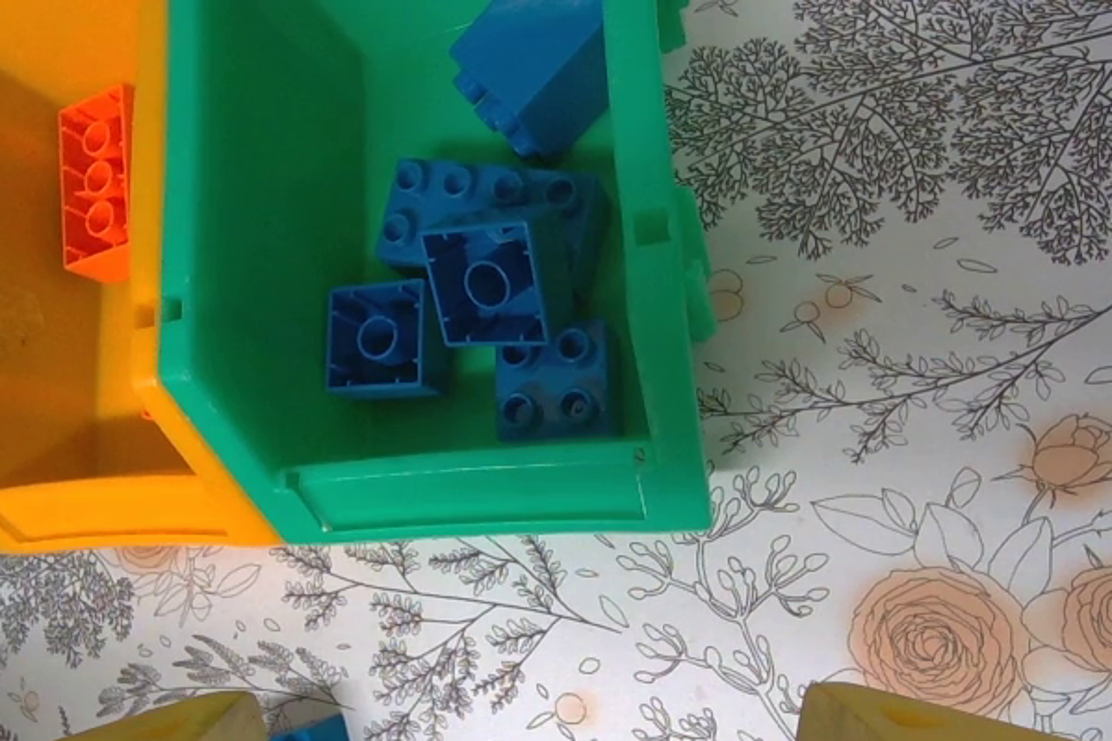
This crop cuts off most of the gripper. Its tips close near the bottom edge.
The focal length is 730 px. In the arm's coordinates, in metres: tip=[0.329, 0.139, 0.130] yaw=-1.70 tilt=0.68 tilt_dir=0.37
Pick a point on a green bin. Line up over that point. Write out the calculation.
Green bin: pixel (481, 498)
Spot straight below the gripper: (678, 629)
Gap right in the picture ≈ -0.041 m
Gap up in the picture ≈ 0.035 m
Picture right, in the arm's axes = (cos(yaw), sin(yaw)) = (cos(-1.70), sin(-1.70)) = (-0.129, -0.992)
Picture up, in the arm's axes = (-sin(yaw), cos(yaw)) = (0.992, -0.129)
Move = gap right * picture right + gap up * picture up = -0.041 * (-0.129, -0.992) + 0.035 * (0.992, -0.129) = (0.040, 0.036) m
Goal = tip + move = (0.329, 0.139) + (0.040, 0.036) = (0.369, 0.175) m
Length of the move = sqrt(0.040^2 + 0.036^2) = 0.054 m
Lined up already (within 0.02 m)? 0.054 >= 0.02, so no
